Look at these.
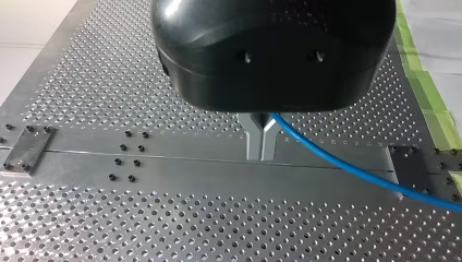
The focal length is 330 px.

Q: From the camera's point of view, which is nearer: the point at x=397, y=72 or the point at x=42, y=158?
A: point at x=42, y=158
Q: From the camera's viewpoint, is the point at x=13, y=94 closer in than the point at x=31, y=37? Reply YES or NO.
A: YES
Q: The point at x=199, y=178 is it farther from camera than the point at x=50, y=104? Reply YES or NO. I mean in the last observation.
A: NO
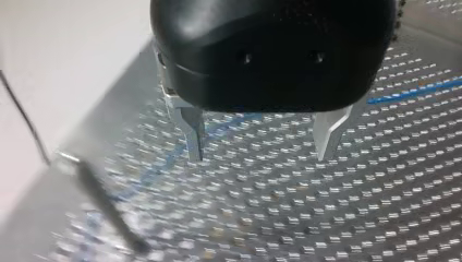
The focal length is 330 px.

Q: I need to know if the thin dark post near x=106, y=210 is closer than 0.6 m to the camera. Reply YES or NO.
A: YES
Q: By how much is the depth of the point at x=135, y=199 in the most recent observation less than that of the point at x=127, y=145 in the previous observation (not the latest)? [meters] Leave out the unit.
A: 0.249
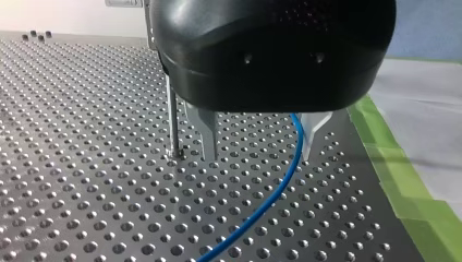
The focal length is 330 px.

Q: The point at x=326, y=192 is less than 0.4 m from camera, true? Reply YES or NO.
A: YES
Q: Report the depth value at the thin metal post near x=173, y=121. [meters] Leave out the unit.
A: 0.311
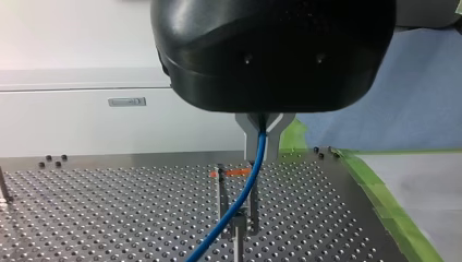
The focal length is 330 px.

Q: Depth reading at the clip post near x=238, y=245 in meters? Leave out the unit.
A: 0.272
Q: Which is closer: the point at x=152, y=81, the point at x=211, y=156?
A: point at x=211, y=156
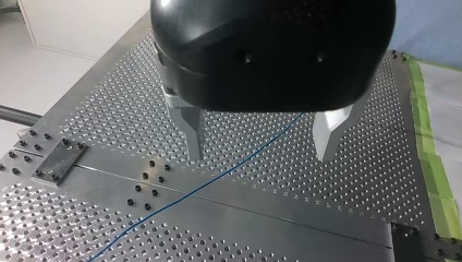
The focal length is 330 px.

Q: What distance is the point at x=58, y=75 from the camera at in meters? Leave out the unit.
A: 1.838
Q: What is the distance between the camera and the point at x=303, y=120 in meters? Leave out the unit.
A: 0.765
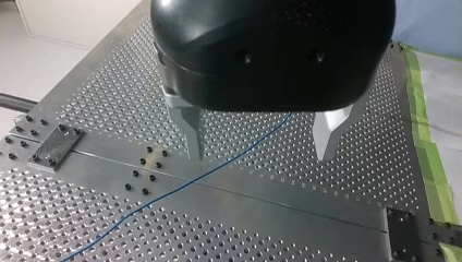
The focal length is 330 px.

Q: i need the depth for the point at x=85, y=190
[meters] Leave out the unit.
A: 0.548
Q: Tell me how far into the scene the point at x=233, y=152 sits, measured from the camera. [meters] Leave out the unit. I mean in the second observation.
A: 0.346
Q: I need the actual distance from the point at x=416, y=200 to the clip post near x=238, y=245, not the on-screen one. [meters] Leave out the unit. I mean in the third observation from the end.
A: 0.363
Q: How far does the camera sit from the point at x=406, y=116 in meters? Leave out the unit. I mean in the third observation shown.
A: 0.436
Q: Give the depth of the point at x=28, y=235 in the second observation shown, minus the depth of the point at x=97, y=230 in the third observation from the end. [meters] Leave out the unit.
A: -0.153
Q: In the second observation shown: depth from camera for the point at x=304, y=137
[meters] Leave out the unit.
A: 0.366
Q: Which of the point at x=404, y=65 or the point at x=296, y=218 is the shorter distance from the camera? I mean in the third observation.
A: point at x=296, y=218
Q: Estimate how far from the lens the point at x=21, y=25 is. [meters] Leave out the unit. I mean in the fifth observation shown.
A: 2.134
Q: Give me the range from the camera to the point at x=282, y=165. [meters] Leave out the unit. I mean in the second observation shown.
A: 0.345
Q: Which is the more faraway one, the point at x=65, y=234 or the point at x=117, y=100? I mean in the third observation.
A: point at x=117, y=100
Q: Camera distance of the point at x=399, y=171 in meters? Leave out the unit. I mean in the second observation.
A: 0.356
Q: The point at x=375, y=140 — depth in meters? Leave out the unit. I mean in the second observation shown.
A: 0.373
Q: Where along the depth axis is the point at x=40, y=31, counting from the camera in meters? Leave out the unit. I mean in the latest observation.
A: 1.937
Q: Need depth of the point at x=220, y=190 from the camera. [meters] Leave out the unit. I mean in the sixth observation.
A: 0.583
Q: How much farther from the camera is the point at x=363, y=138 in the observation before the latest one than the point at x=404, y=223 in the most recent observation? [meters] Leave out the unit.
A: 0.167
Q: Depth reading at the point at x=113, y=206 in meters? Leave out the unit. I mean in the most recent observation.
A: 0.535
